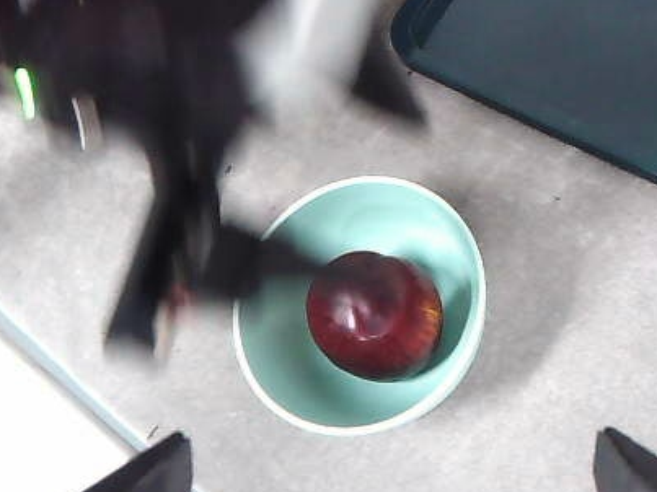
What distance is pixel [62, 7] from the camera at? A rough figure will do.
19 cm.
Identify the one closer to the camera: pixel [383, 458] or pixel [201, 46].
Pixel [201, 46].
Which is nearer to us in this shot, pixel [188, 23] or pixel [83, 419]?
Pixel [188, 23].
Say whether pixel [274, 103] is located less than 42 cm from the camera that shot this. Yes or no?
Yes.
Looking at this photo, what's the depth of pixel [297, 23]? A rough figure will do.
16 cm.
